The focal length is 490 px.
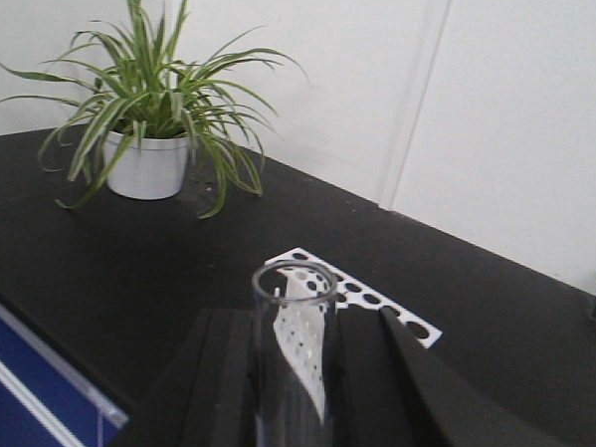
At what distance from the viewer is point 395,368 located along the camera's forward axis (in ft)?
0.33

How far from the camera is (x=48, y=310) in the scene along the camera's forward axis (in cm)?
62.4

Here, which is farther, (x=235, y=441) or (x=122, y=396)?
(x=122, y=396)

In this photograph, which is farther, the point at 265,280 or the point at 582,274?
the point at 582,274

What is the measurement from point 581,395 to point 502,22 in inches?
24.41

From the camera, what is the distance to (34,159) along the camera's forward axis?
1001 mm

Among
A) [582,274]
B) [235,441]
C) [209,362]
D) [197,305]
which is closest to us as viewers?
[235,441]

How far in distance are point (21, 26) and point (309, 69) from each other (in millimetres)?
615

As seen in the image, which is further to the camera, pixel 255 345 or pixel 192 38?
pixel 192 38

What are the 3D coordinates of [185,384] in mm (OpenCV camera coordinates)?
(-21, 30, 92)

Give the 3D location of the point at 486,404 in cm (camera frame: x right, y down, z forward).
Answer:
(3.0, 2.9, 8.1)

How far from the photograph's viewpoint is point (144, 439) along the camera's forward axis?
77mm

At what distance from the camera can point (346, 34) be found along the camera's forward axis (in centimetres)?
104.4

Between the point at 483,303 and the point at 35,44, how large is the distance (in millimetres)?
1042

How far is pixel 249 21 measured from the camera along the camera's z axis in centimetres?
117.6

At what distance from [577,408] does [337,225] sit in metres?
0.50

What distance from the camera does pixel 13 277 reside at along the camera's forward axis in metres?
0.67

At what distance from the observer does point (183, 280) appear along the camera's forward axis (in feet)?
2.40

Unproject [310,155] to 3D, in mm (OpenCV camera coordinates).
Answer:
(31, -165, 1191)

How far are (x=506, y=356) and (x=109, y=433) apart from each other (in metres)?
0.55

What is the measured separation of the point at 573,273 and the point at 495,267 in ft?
0.46

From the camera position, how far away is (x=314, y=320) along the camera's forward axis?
0.332 feet

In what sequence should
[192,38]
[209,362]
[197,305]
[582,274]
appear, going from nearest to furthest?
1. [209,362]
2. [197,305]
3. [582,274]
4. [192,38]
